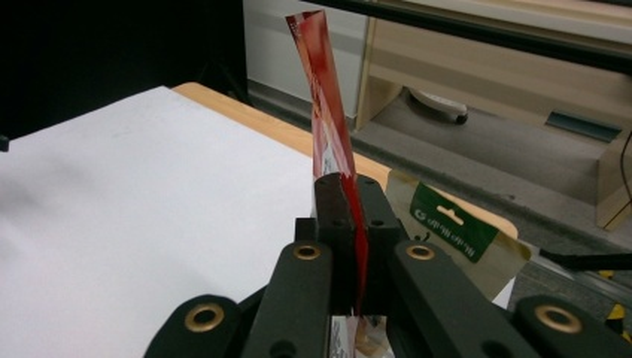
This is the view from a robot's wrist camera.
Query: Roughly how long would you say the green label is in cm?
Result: 7.1 centimeters
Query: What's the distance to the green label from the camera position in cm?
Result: 26.8 centimeters
